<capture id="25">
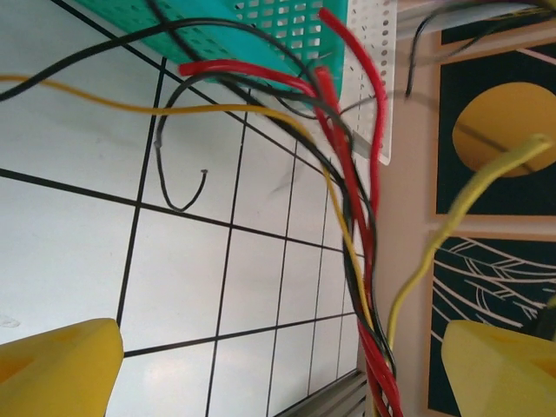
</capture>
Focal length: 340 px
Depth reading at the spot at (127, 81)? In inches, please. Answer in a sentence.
From where the picture was taken, the spot at (127, 81) is about 8.8 inches away.
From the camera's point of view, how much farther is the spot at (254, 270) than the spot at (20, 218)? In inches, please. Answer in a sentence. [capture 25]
With the spot at (20, 218) set to zero depth, the spot at (254, 270) sits at 6.7 inches.
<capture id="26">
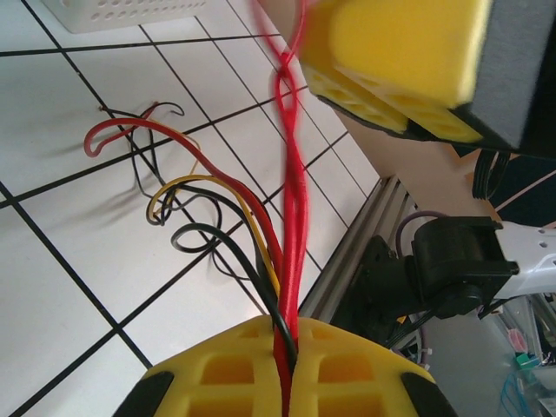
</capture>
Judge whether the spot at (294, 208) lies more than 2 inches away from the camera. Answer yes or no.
Yes
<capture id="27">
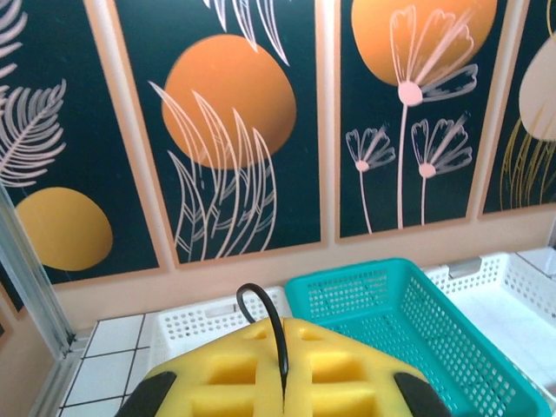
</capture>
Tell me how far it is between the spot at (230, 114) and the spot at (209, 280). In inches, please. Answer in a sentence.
The spot at (230, 114) and the spot at (209, 280) are 14.2 inches apart.
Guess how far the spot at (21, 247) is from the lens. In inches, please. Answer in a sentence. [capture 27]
The depth at the spot at (21, 247) is 25.0 inches.
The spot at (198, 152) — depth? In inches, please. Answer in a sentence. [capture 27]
Looking through the camera, the spot at (198, 152) is about 24.7 inches away.
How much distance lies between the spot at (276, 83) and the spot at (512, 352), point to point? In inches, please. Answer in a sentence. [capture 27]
Measured point to point, the spot at (276, 83) and the spot at (512, 352) are 24.6 inches apart.
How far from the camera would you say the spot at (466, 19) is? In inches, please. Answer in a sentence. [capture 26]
The depth of the spot at (466, 19) is 3.1 inches.
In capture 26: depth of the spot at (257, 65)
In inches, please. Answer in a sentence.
The camera is separated from the spot at (257, 65) by 18.9 inches.
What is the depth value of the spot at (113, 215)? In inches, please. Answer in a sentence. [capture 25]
The estimated depth of the spot at (113, 215) from the camera is 8.6 inches.
